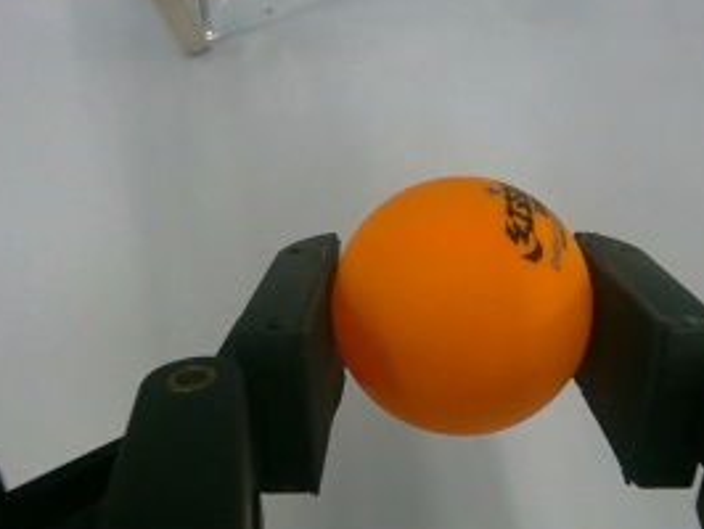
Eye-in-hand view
The real-world width of the orange ball is close to 0.04 m.
The range from the camera to the orange ball is 0.08 m.
